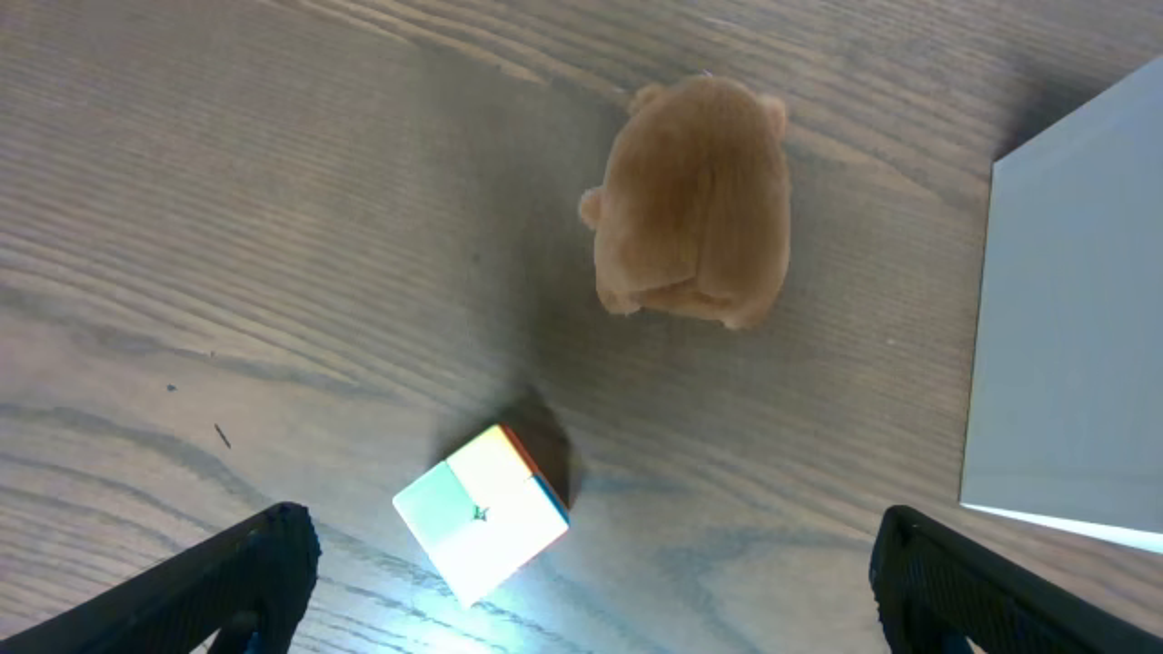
If a sideways scanning beam hits the plush after the small multicoloured cube seen at column 482, row 509, is it travelling toward the right or left?
Answer:
right
Would pushing the plush away from the small multicoloured cube seen at column 482, row 509 send it rightward in this image?
Answer:
yes
